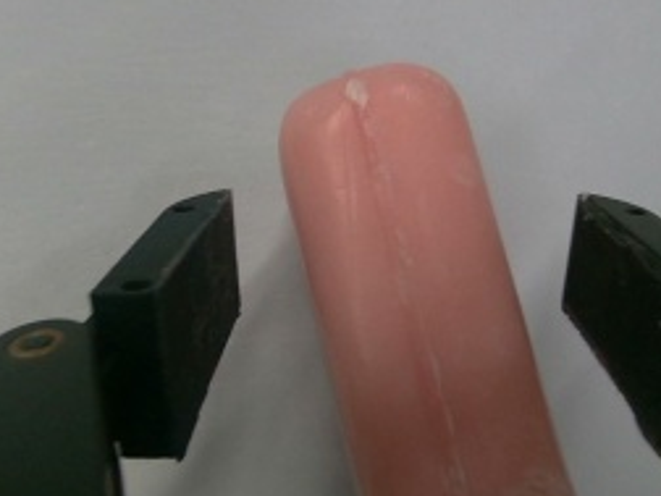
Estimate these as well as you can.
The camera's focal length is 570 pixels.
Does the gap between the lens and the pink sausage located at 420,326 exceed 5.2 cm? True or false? True
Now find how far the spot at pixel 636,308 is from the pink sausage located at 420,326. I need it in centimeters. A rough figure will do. 3 cm
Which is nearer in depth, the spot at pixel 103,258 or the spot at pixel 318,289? The spot at pixel 318,289
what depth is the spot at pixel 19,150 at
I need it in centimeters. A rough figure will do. 14 cm
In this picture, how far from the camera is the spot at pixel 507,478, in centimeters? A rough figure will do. 7 cm
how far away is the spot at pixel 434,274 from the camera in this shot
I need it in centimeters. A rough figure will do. 8 cm
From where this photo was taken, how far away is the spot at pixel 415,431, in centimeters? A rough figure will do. 8 cm
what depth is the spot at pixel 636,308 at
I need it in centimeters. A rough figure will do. 8 cm
